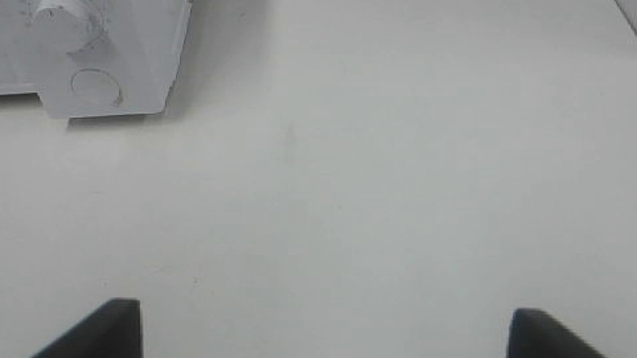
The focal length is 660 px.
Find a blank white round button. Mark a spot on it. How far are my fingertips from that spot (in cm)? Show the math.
Where the fingertips would meet: at (331, 349), depth ≈ 12.0 cm
Blank white round button: at (94, 86), depth ≈ 50.9 cm
Forward = object depth - fingertip depth = 50.9 - 12.0 = 38.9 cm
Right of the fingertips ≈ -18.1 cm
Down from the fingertips ≈ -10.1 cm
Straight-line distance = √(forward² + right² + down²) = √(38.9² + (-18.1)² + (-10.1)²) = 44.1 cm
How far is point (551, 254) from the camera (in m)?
0.43
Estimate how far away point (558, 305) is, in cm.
40.4
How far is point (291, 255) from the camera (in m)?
0.44
